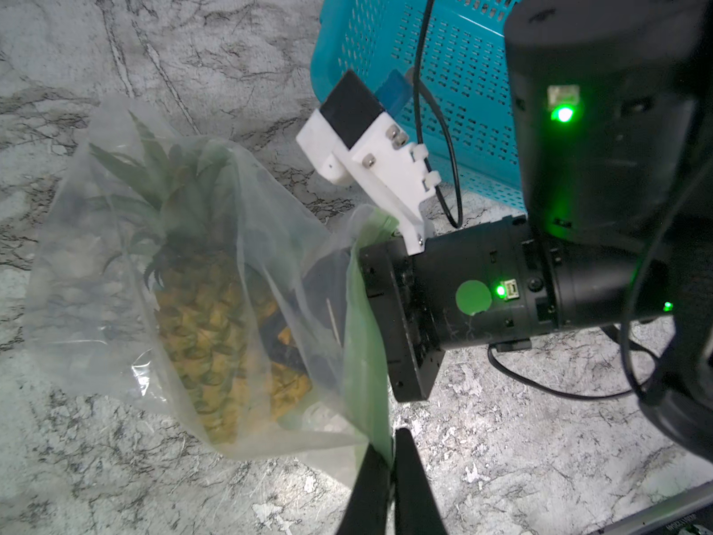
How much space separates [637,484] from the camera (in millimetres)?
314

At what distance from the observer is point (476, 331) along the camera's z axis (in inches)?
4.97

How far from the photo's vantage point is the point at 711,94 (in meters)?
0.057

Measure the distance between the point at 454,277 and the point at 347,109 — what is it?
0.090 metres

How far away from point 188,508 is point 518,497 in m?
0.323

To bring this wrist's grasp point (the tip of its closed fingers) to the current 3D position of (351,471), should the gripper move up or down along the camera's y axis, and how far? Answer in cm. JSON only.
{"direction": "down", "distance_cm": 10.9}

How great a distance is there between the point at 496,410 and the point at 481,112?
0.318m

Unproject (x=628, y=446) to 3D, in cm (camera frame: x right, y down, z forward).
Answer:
(32.2, 19.8, 31.8)

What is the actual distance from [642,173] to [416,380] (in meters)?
0.095

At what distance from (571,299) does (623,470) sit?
37.3 centimetres

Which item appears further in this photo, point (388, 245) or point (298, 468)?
point (298, 468)

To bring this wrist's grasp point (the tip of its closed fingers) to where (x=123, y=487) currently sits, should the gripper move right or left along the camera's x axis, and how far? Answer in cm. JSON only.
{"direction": "left", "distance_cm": 20.8}

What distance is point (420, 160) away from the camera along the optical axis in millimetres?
147

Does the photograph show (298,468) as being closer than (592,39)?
No

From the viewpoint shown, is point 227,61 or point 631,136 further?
point 227,61

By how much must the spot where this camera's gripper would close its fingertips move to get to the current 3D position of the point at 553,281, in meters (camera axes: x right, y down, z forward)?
(0.066, -0.047, 0.015)

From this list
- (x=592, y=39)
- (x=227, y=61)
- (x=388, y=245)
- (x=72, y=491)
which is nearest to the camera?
(x=592, y=39)

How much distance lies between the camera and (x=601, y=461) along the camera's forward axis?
313 mm

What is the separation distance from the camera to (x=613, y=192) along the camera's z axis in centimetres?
7.6

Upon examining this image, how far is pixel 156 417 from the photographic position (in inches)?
11.13

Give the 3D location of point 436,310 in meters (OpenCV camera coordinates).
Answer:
(0.037, 0.018, 0.130)

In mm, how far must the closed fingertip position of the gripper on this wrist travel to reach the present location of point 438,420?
243

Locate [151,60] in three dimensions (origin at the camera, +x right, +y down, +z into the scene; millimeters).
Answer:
(-198, -189, 318)

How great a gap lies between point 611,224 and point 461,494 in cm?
8.3

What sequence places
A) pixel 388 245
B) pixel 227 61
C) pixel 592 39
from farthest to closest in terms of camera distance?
pixel 227 61 > pixel 388 245 > pixel 592 39

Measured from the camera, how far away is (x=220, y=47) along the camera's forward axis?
1.068 feet

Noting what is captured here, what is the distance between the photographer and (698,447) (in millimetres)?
80
